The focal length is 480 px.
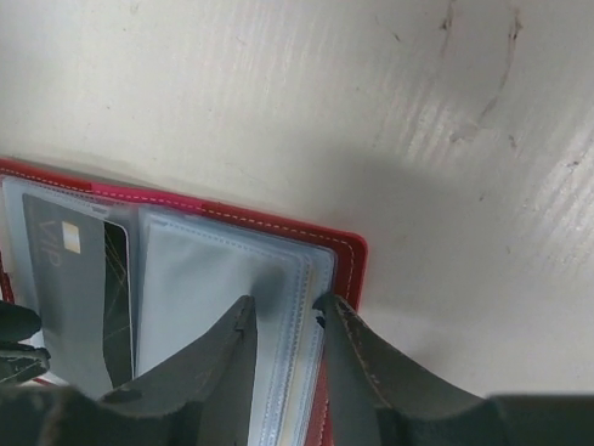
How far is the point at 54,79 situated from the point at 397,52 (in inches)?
4.93

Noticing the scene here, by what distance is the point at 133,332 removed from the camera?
7.11 inches

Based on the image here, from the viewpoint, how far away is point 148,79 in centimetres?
16.1

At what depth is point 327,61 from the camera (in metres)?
0.139

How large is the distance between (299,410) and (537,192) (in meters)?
0.104

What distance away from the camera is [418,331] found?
0.147 meters

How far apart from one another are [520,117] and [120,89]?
12.8 centimetres

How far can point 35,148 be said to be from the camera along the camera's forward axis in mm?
187

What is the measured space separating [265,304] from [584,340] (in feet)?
0.311

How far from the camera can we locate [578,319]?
5.07 inches

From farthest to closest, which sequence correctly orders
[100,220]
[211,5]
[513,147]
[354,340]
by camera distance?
[100,220] → [211,5] → [513,147] → [354,340]

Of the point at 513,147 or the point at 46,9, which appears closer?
the point at 513,147

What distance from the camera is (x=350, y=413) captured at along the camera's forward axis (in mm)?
83

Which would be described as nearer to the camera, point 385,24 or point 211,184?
point 385,24

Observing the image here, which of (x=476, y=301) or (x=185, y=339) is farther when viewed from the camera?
(x=185, y=339)

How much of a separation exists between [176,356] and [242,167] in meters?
0.077

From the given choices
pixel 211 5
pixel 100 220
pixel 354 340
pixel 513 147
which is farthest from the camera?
pixel 100 220

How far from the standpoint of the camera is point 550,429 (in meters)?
0.031

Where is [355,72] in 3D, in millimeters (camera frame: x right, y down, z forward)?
(16, -42, 136)

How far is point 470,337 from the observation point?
141 millimetres

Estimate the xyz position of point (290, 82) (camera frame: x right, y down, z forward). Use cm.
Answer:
(-0.2, -4.2, 14.4)

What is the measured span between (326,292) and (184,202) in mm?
59

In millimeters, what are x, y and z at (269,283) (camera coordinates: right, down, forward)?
(-9, 20, 154)
